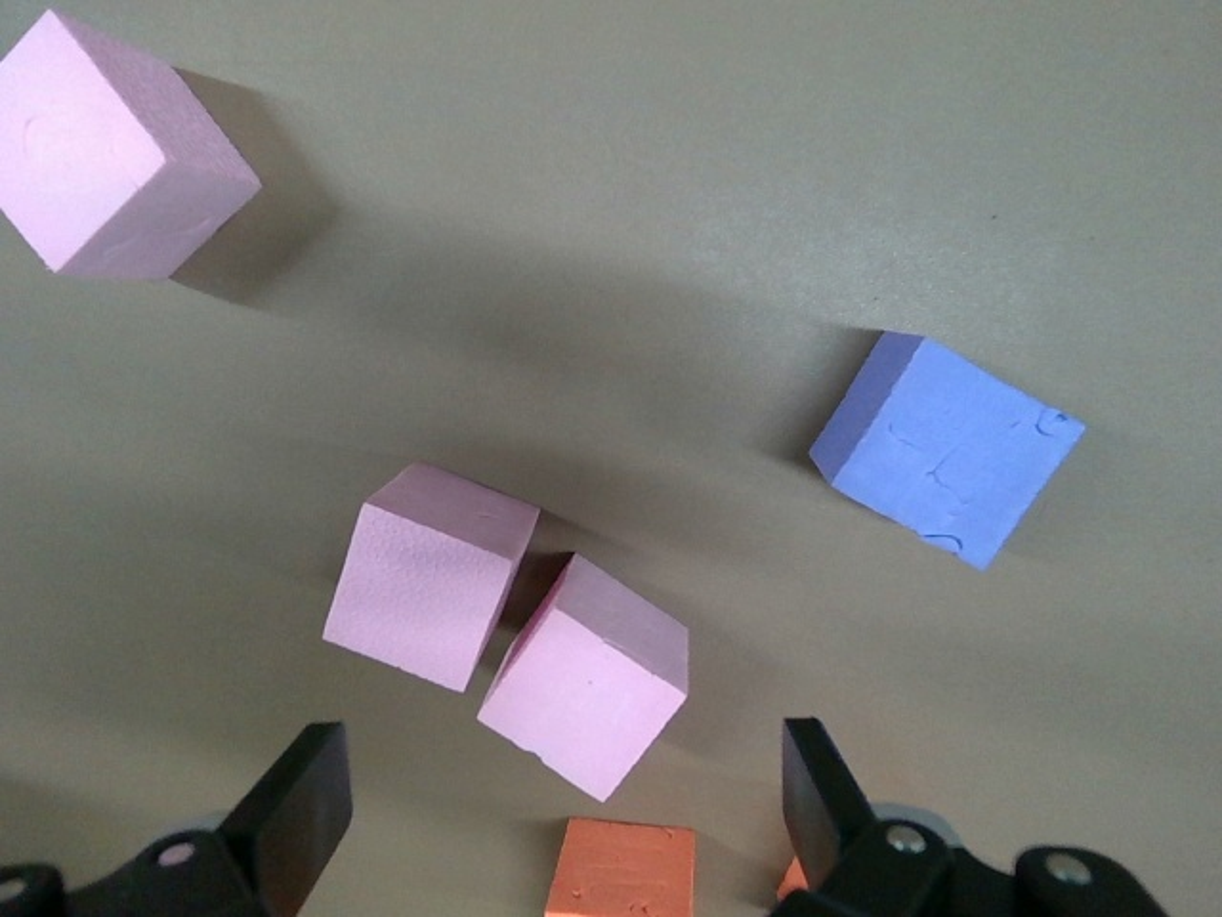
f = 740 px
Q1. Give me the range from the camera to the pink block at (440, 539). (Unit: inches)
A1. Approximately 11 inches.

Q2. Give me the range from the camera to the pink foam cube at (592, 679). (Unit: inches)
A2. Approximately 11 inches.

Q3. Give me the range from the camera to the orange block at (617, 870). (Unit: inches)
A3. Approximately 13 inches.

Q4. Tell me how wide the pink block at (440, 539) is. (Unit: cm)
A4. Approximately 6 centimeters.

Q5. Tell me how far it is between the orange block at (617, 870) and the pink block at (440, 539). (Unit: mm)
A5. Approximately 180 millimeters.

